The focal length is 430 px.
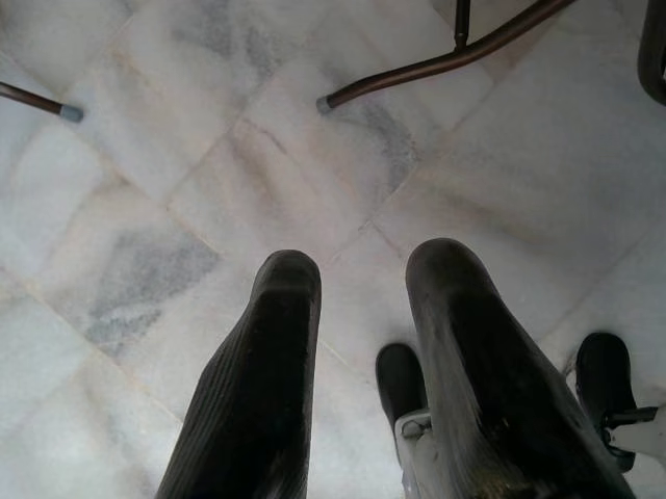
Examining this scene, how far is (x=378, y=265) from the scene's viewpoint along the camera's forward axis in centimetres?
65.2

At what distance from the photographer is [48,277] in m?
0.694

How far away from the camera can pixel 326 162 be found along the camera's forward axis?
2.202 ft

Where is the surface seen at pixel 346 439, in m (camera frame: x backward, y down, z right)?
(-0.637, 0.286, 0.015)

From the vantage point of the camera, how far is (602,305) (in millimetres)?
623

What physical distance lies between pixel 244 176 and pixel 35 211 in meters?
0.362

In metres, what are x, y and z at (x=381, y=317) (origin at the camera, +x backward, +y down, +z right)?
(-0.646, 0.103, 0.069)

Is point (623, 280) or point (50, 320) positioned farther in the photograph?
point (50, 320)

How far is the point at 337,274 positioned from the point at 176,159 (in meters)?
0.327

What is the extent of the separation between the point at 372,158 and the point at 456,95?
16.7cm

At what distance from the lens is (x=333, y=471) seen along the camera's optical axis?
25.00 inches

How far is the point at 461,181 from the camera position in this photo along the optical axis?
2.139 feet

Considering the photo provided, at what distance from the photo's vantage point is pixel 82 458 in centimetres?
66.9

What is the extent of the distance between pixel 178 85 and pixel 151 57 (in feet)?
0.236

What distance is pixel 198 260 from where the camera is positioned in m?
0.675

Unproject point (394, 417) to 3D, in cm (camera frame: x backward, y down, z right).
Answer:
(-55.0, 21.8, 7.6)

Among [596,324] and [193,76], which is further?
[193,76]

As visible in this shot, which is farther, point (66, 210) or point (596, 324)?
point (66, 210)

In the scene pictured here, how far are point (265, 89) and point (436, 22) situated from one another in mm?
296

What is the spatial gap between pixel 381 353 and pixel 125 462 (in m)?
0.440

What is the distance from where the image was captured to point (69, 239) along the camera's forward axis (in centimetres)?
69.6
